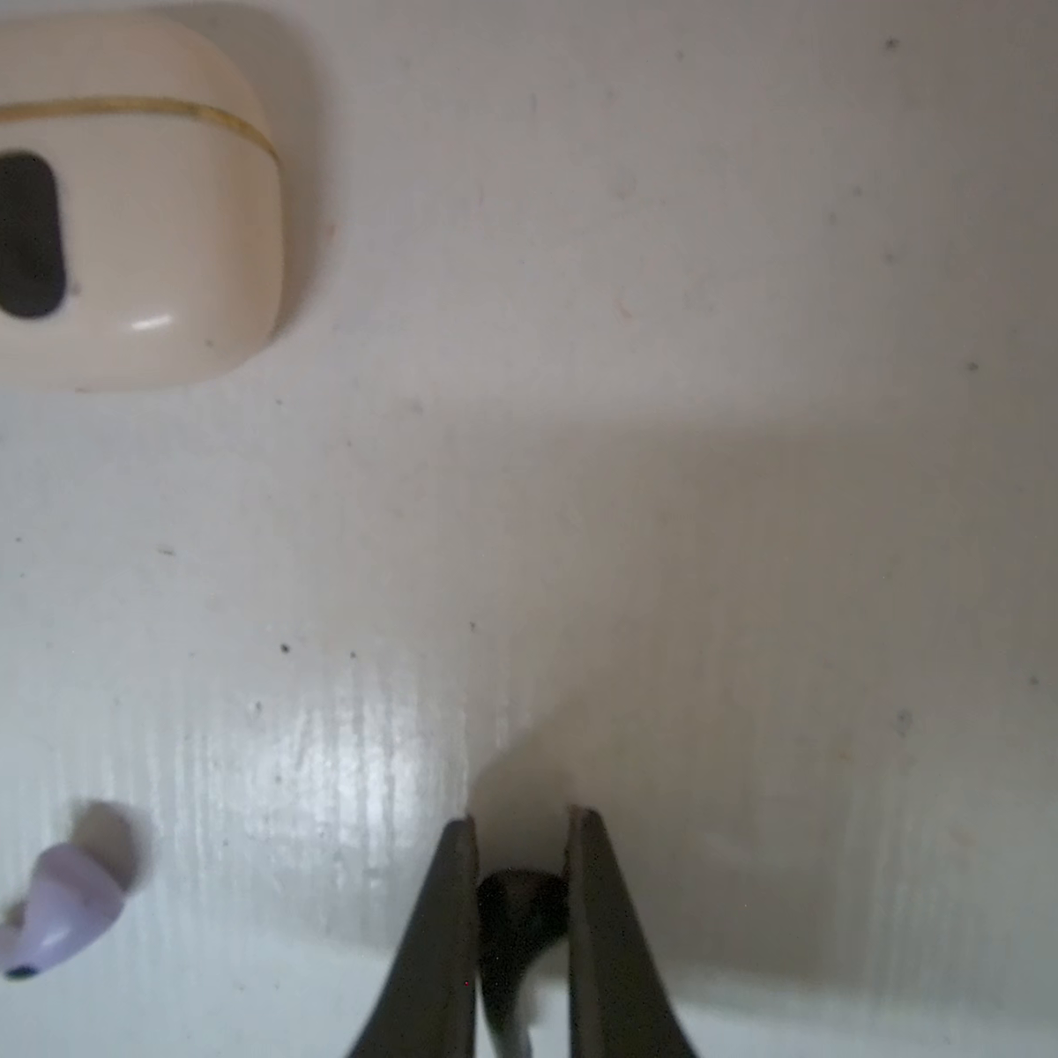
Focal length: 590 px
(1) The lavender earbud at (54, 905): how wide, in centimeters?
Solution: 1.3 cm
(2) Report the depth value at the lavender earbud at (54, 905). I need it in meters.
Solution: 0.096 m
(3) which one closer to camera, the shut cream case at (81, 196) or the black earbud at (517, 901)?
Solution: the shut cream case
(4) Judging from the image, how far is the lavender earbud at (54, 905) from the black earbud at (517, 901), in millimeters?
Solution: 75 mm
